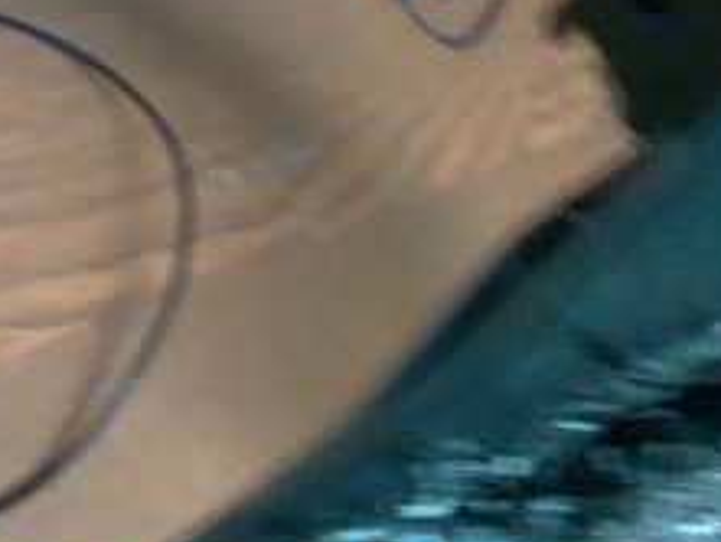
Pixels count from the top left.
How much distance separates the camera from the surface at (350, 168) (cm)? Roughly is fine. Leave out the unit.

62

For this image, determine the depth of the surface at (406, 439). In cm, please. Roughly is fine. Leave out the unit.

9

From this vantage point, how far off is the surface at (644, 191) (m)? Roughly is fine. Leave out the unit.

0.09

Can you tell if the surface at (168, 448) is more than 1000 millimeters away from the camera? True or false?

false

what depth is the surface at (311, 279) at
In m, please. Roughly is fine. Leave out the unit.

0.58

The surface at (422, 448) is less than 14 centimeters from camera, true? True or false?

true

